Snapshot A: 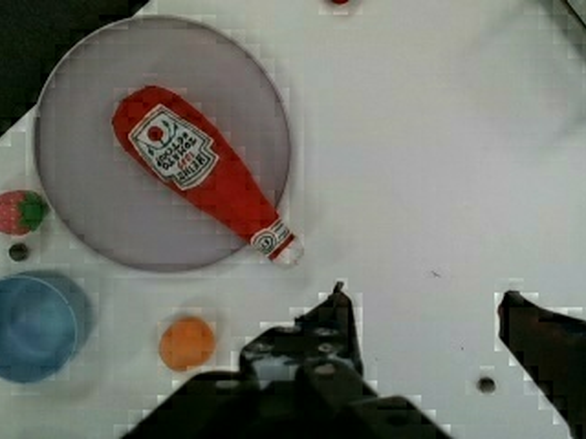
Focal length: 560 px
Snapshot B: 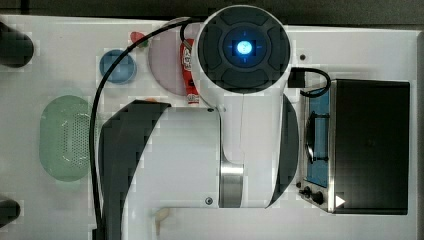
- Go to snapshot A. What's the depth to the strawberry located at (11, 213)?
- roughly 521 mm
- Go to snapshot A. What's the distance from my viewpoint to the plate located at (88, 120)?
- roughly 539 mm
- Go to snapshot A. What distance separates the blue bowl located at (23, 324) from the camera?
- roughly 547 mm
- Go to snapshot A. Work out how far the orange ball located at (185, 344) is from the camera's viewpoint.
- roughly 529 mm
